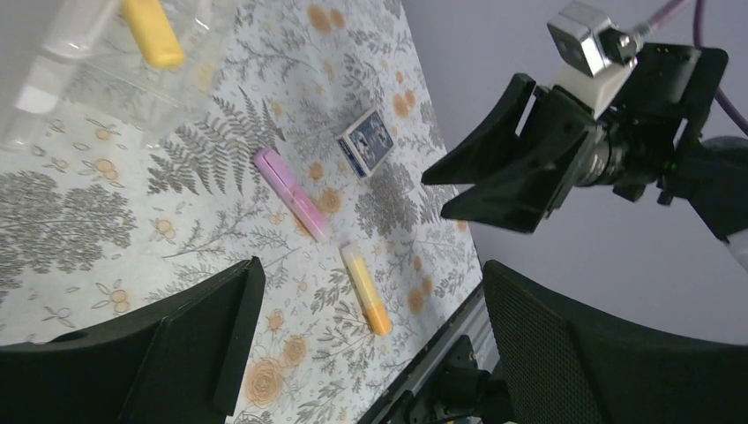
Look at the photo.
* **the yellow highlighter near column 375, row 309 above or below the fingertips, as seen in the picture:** below
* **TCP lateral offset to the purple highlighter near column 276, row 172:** left 97 mm
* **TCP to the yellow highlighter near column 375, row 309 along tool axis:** 125 mm
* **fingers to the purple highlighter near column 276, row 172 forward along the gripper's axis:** 194 mm
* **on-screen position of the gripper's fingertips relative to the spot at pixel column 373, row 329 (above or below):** above
